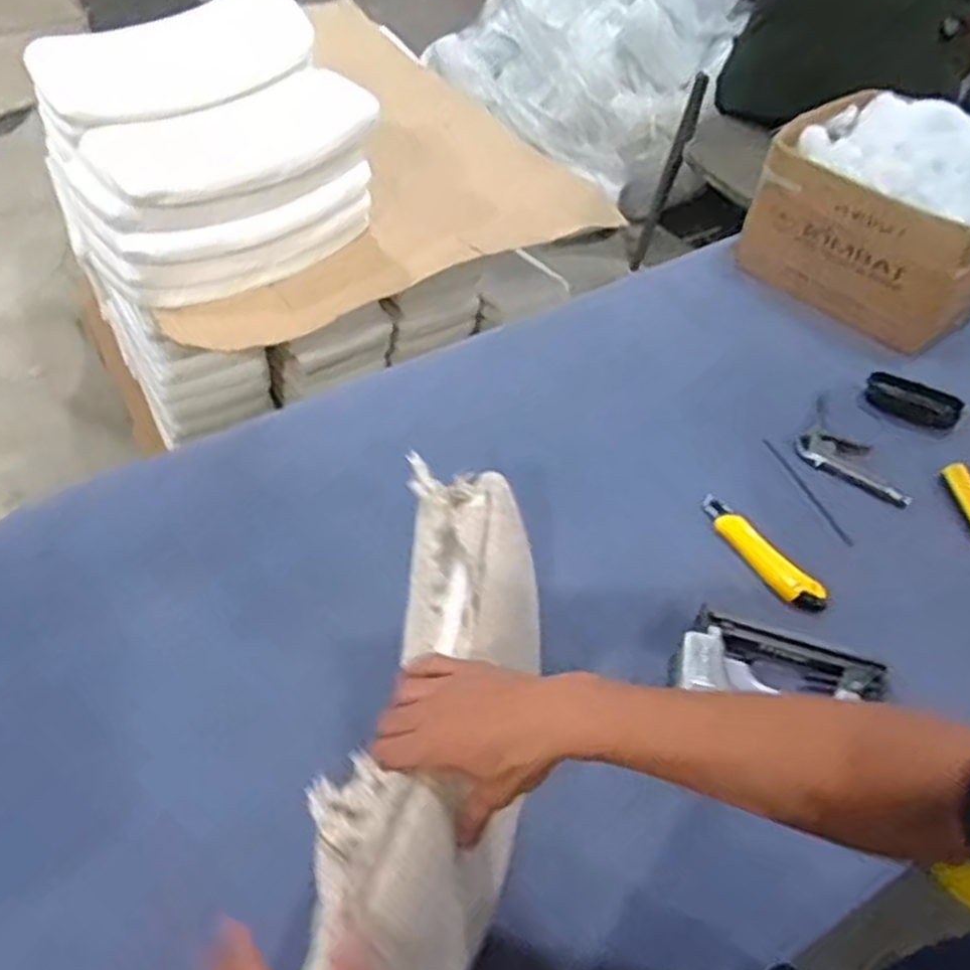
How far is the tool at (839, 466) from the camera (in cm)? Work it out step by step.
Opposite edges: (795, 445), (910, 499)
True span parallel to the image plane ~ 15.1 cm
Span in pixels = sqrt((910 - 795)**2 + (499 - 445)**2) = 127 px
Focal length ~ 800 px
Distance from the camera = focal length * true span / span in pixels = 800 * 15.1 / 127 = 95.1 cm
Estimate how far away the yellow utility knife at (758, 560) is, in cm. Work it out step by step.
Opposite edges: (702, 503), (823, 609)
True span parallel to the image plane ~ 17.6 cm
Span in pixels = sqrt((823 - 702)**2 + (609 - 503)**2) = 161 px
Distance from the camera = focal length * true span / span in pixels = 800 * 17.6 / 161 = 87.5 cm
